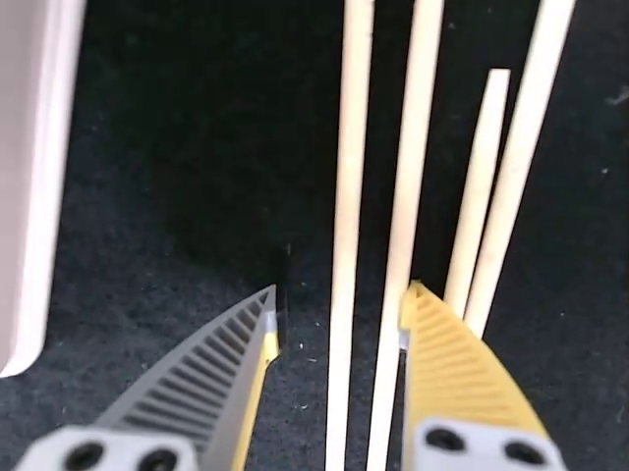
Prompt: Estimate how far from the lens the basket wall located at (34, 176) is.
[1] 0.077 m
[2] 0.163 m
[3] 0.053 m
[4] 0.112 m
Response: 4

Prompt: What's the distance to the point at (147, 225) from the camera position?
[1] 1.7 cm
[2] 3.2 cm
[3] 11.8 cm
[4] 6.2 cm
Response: 3

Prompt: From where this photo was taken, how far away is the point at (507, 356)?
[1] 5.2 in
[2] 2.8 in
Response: 1

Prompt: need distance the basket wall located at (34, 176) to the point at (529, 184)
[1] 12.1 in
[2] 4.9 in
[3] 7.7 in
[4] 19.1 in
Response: 2

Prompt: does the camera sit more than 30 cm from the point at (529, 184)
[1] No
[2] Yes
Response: 1

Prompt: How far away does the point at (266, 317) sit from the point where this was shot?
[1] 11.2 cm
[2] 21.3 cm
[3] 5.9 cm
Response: 1

